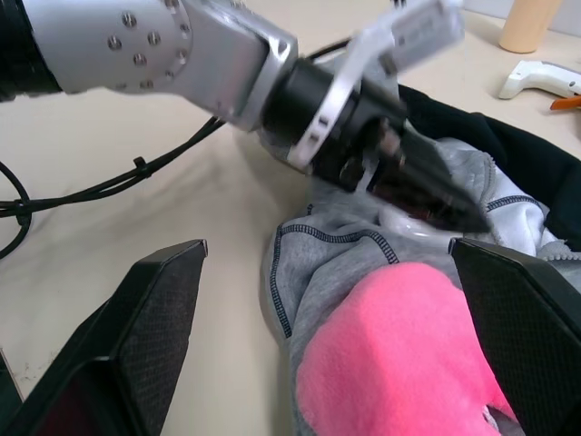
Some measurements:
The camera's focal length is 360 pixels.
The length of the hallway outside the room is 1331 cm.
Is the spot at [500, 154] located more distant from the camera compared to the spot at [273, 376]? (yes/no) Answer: yes
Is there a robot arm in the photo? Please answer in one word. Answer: Yes
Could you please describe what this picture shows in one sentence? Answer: A robot arm reaches over a pale table holding a grey garment with dark stitching, a black cloth and a soft pink item, with the dark jaws of a gripper in the foreground.
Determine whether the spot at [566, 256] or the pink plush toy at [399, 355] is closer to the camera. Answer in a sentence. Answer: The nearer to the camera, of the spot at [566, 256] and the pink plush toy at [399, 355], is the pink plush toy at [399, 355].
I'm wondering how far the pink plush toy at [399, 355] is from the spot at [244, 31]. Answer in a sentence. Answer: The vector from the spot at [244, 31] to the pink plush toy at [399, 355] has a length of 0.149m.
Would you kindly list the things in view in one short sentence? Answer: There is a robot arm, black cables, a grey garment, a black cloth, a fuzzy pink item, a white and orange object and dark gripper jaws on or above a pale table.
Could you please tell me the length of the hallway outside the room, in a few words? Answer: 1331 cm
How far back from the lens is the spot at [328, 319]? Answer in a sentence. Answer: The spot at [328, 319] lies at roughly 0.157m from the camera.
